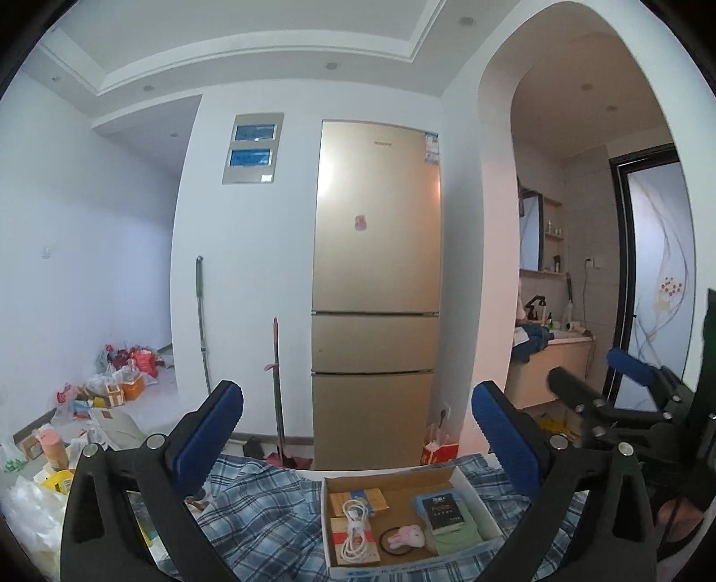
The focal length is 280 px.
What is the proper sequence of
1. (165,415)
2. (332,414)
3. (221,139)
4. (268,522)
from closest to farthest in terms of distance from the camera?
(268,522), (332,414), (221,139), (165,415)

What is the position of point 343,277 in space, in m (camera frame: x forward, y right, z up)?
(1.046, -0.055, 0.049)

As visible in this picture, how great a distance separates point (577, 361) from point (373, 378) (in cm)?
137.1

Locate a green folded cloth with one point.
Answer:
(453, 540)

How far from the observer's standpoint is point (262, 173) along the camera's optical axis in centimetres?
145.6

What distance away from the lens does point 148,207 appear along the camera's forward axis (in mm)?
2420

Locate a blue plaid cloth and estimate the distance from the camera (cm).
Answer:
(264,507), 29.4 cm

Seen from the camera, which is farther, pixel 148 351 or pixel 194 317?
pixel 148 351

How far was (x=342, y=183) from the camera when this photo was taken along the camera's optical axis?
1026mm

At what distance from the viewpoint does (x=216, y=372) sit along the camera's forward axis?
1478 millimetres

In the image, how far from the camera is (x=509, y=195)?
120.2 centimetres

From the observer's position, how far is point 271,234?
4.878ft

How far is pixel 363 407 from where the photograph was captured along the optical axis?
3.545 feet

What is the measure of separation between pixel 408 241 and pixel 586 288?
1580mm

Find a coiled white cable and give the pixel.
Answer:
[355, 525]

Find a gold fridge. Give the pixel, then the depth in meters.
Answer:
[374,291], 1.064 meters

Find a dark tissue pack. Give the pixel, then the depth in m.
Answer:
[442, 514], 0.277 m

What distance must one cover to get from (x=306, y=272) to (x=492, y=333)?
3.405ft

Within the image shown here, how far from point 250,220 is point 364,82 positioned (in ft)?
4.02

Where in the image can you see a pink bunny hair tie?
(406, 536)

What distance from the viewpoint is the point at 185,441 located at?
63 millimetres

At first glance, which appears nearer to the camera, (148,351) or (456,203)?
(456,203)

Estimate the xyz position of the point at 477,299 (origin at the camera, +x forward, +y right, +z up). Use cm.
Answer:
(124.6, 57.7, -4.0)
